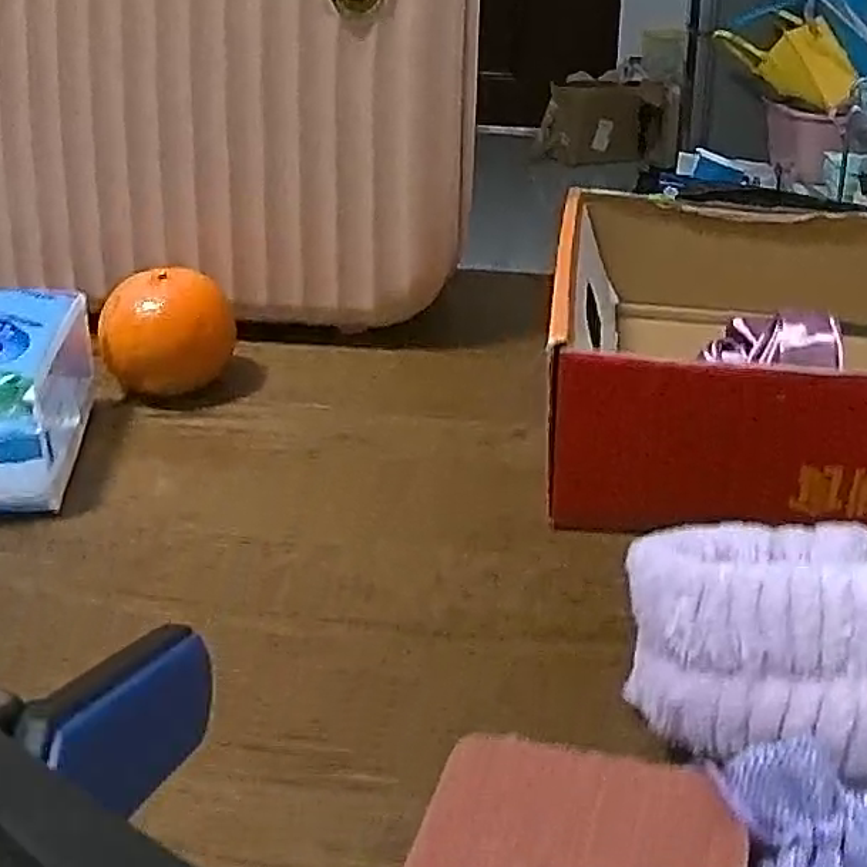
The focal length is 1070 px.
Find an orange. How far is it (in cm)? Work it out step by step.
Location: (165, 329)
Endpoints: (156, 268), (174, 398)
Apparent span = √((174 - 156)² + (398 - 268)²) = 131 px
Real span ≈ 5.9 cm
Depth = focal length × real span / apparent span = 1070 × 5.9 / 131 = 48.2 cm
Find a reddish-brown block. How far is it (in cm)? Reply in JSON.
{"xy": [578, 839], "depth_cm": 21.1}
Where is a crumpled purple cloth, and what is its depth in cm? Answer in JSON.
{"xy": [827, 825], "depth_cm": 21.0}
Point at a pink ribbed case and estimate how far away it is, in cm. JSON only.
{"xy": [190, 106], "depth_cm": 47.6}
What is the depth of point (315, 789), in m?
0.26
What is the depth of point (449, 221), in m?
0.52
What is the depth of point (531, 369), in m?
0.51
